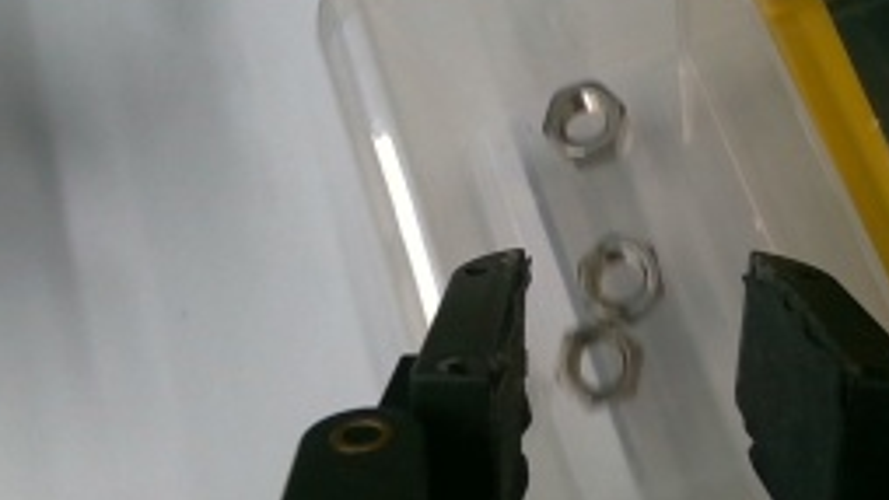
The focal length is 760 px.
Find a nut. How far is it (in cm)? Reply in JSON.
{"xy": [582, 103], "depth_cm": 20.5}
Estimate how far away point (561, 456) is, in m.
0.218
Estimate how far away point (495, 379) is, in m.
0.078
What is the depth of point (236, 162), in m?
0.255
